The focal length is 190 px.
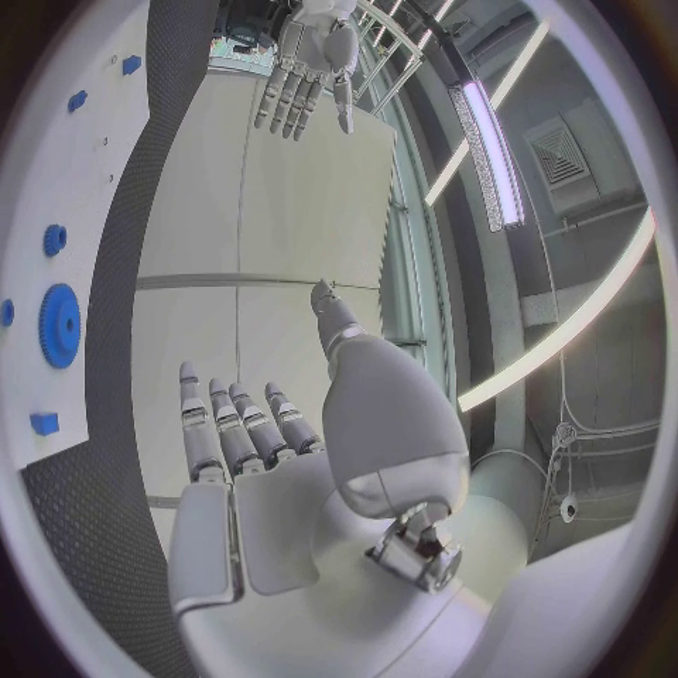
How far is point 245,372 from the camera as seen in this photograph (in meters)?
0.744

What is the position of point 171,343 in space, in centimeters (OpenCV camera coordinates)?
(-65.8, 1.9, 61.7)

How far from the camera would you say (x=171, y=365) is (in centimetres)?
60.8

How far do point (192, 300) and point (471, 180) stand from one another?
106.74 inches

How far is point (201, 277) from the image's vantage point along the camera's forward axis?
69.7 cm

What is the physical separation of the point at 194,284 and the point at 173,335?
0.196 metres

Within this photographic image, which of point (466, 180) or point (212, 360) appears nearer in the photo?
point (212, 360)

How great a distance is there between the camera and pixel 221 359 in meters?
0.705

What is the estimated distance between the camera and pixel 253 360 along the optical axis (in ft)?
2.508

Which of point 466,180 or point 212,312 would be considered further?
point 466,180

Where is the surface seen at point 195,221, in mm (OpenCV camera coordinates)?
(-628, -431, 679)

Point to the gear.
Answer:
[60, 322]

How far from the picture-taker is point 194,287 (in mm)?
681

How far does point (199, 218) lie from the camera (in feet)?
2.250

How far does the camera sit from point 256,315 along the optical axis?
78.8cm

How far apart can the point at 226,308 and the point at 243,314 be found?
0.253ft

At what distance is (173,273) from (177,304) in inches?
4.74
